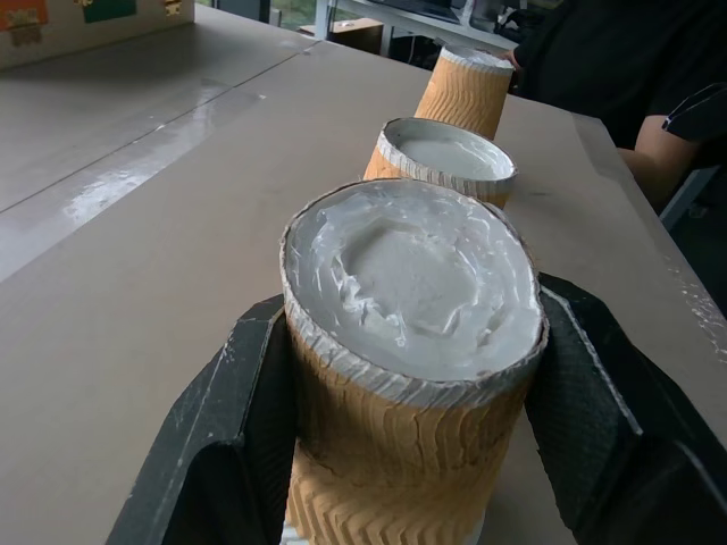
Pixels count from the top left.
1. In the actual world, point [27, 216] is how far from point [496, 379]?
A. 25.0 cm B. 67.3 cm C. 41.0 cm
A
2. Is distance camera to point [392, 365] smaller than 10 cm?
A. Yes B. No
A
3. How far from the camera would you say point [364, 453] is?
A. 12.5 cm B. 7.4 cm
B
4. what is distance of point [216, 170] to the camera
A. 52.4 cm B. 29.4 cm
B
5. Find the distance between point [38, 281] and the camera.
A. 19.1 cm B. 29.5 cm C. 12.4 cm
A
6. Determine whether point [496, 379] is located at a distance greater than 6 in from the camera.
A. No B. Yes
A
